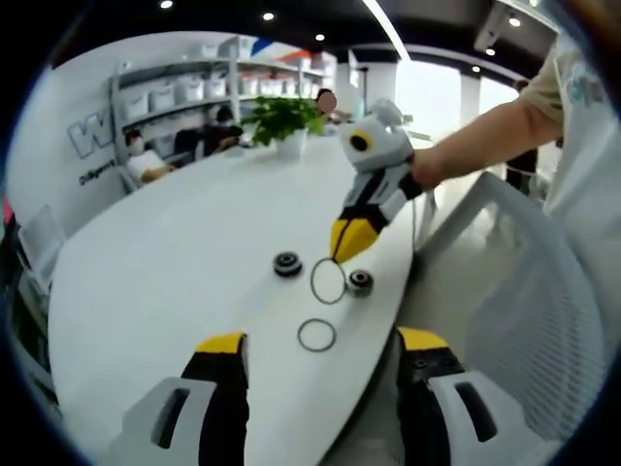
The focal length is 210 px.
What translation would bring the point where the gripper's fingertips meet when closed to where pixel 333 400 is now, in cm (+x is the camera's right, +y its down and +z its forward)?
(1.2, 10.2, 4.3)

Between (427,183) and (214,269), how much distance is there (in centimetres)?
34.8

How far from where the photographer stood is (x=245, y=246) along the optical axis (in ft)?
1.186

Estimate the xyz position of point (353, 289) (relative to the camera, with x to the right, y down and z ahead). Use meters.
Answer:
(0.047, 0.066, 0.258)

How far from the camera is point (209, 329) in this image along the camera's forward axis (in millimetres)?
220

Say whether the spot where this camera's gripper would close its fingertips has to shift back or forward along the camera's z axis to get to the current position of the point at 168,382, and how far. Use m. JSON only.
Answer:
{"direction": "back", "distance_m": 0.067}

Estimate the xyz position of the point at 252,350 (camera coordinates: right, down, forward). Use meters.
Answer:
(-0.074, 0.129, 0.203)

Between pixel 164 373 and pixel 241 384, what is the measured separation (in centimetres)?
20.4

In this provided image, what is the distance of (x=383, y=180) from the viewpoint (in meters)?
0.218

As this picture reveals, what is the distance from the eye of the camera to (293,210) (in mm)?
466

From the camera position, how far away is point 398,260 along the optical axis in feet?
1.060

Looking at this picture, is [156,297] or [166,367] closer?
[166,367]

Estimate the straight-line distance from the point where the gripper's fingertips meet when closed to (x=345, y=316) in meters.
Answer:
0.137

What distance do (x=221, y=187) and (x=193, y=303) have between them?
18.36 inches

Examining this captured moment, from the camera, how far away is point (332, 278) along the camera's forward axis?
0.974ft

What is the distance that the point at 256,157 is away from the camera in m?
0.929

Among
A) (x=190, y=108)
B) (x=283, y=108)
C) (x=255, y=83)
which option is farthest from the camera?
(x=255, y=83)

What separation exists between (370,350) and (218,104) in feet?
9.669

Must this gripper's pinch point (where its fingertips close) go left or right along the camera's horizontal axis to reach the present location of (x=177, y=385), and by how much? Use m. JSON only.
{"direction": "left", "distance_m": 0.056}

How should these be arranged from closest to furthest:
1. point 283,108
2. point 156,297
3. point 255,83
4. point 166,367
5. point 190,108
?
point 166,367
point 156,297
point 283,108
point 190,108
point 255,83

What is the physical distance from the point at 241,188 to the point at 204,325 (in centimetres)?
46.5

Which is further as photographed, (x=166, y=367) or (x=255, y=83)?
(x=255, y=83)

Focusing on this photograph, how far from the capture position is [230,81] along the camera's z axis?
179.5cm

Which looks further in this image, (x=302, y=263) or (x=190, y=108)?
(x=190, y=108)

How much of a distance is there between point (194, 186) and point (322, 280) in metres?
0.641

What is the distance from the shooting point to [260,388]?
0.166 meters

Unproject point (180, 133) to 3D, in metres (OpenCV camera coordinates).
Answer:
(-1.436, -1.106, 1.613)
